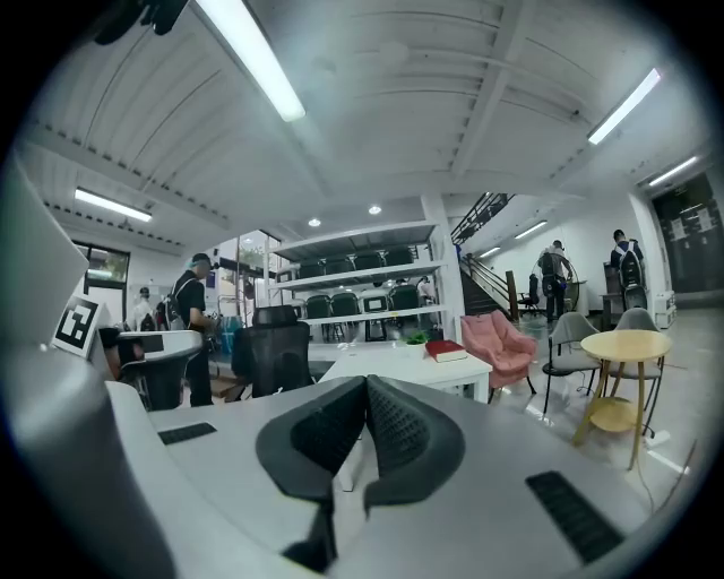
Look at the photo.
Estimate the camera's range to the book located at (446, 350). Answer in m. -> 0.90 m.
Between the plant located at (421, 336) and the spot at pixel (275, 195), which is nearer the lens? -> The plant located at (421, 336) is closest.
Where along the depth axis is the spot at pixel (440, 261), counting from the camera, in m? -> 1.60 m, roughly.
